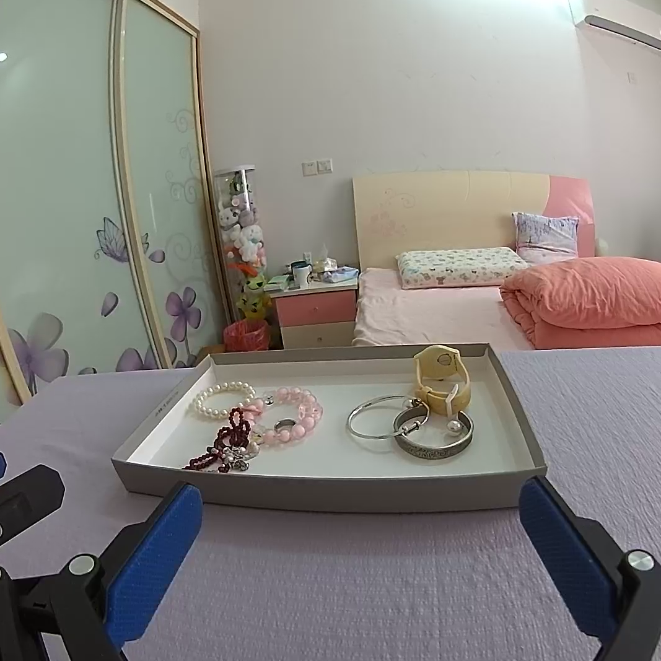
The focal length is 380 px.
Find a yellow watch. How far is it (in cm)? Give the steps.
Position in the image: (440, 362)
Edges: (416, 382), (470, 380)
Span in the image = √((470 - 416)² + (382 - 380)²) = 54 px
Actual span ≈ 5.6 cm
Distance from the camera = focal length · actual span / span in the image = 380 · 5.6 / 54 = 39.4 cm
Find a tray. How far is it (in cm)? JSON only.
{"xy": [357, 488], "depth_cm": 22.9}
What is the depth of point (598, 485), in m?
0.234
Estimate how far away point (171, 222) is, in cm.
164.9
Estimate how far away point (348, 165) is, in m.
1.976
